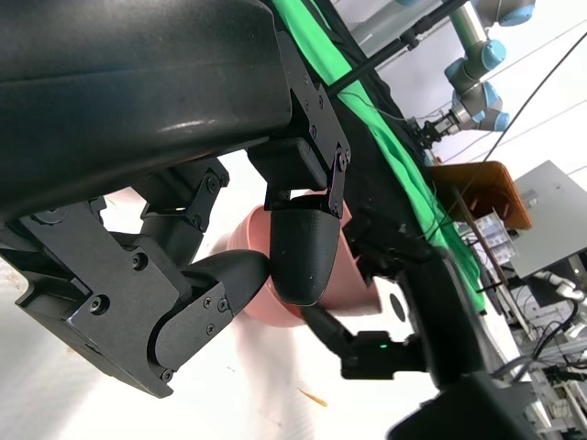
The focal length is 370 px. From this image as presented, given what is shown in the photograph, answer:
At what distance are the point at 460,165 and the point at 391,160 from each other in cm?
41.9

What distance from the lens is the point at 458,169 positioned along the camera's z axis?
1.16 meters

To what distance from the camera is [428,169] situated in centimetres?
127.9

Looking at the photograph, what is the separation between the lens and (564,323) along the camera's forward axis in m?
2.44

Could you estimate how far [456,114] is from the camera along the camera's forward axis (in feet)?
3.97

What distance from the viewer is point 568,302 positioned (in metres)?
2.48

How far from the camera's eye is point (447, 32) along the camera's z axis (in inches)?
66.81

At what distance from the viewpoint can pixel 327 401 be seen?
0.36 metres

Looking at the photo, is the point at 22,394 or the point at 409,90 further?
the point at 409,90

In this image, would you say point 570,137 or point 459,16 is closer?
point 459,16

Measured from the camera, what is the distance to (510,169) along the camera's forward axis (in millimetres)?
1968

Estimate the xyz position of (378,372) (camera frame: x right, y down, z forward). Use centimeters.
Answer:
(5.7, 10.9, 25.7)

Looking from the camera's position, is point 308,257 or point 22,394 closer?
point 308,257

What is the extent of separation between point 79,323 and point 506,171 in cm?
113.1

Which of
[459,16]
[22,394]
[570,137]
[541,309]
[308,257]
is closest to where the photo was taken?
[308,257]

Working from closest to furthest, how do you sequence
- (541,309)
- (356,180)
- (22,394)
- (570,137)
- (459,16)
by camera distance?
1. (22,394)
2. (356,180)
3. (459,16)
4. (570,137)
5. (541,309)

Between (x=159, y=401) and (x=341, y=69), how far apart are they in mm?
763

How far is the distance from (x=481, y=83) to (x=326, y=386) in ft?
3.73

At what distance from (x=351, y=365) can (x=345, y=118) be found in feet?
2.20

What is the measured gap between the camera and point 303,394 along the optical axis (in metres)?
0.34

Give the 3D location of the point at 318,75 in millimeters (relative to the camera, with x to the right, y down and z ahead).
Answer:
(43, -308, 771)

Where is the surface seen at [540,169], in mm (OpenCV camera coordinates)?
(1046, -220, 1556)

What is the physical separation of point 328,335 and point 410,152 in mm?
984
